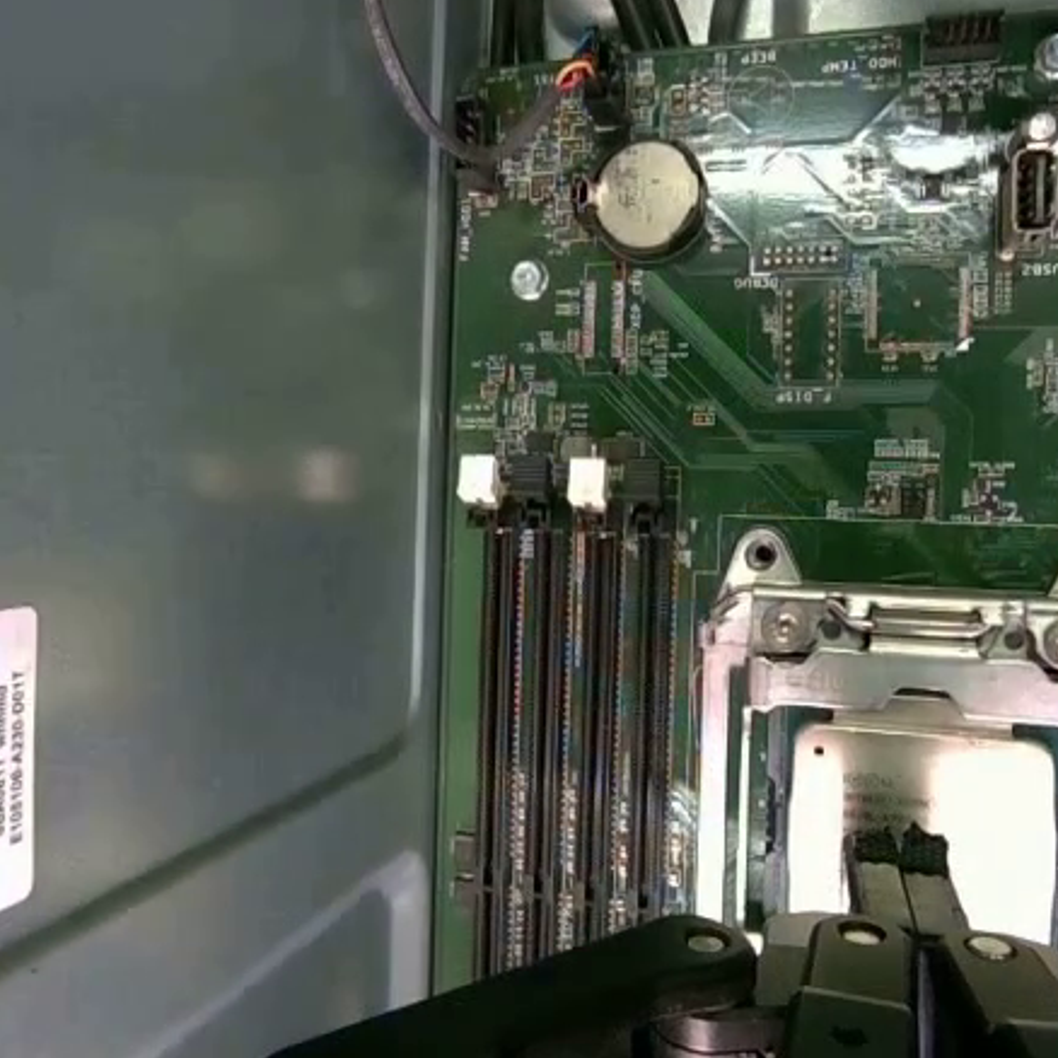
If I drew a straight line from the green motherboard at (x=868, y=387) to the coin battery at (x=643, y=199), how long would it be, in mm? 52
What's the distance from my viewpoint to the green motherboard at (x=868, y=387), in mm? 165
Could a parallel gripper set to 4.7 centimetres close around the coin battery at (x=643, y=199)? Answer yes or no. yes
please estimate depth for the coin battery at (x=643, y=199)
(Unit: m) 0.172
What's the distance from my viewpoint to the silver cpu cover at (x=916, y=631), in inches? 6.2
